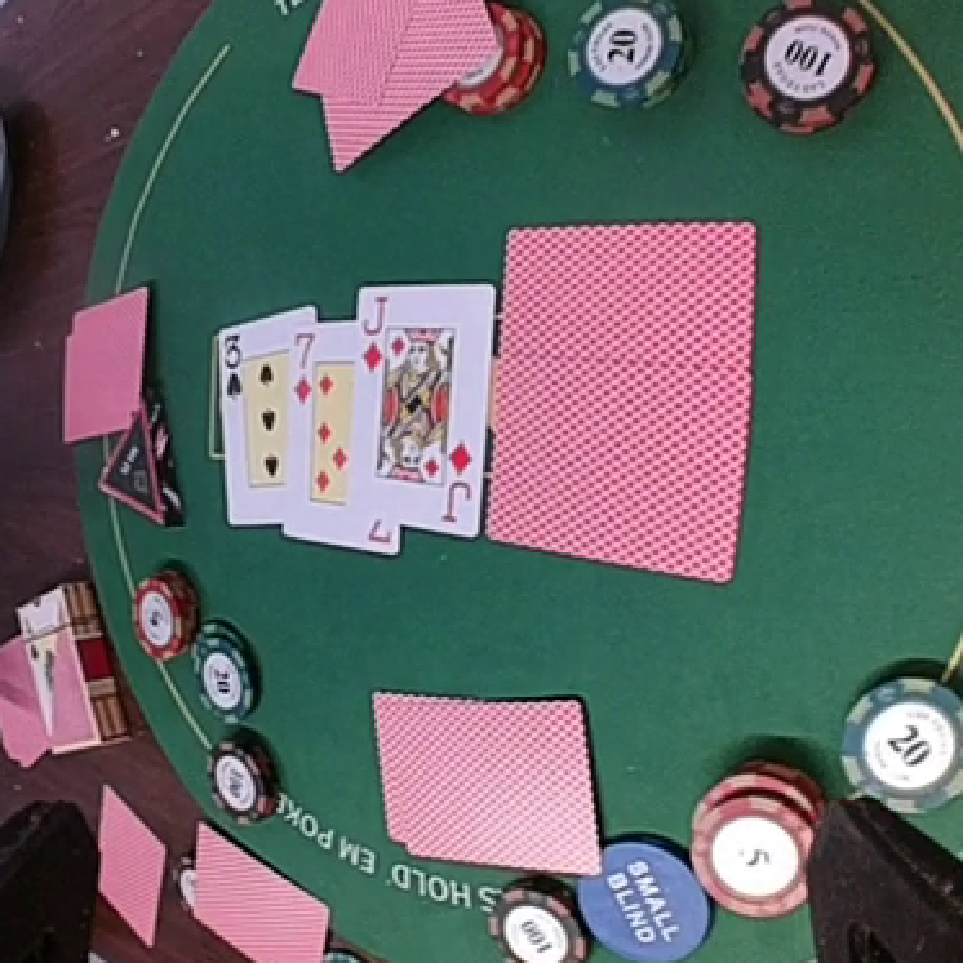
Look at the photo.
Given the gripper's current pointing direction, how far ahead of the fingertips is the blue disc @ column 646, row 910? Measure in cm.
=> 10.0 cm
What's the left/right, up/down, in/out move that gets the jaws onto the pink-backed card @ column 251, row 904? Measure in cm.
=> 9.3 cm to the left / 28.4 cm down / 17.8 cm forward
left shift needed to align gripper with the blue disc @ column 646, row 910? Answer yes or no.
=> No
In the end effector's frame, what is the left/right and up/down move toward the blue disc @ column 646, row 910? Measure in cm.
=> 6.6 cm to the right / 16.6 cm down
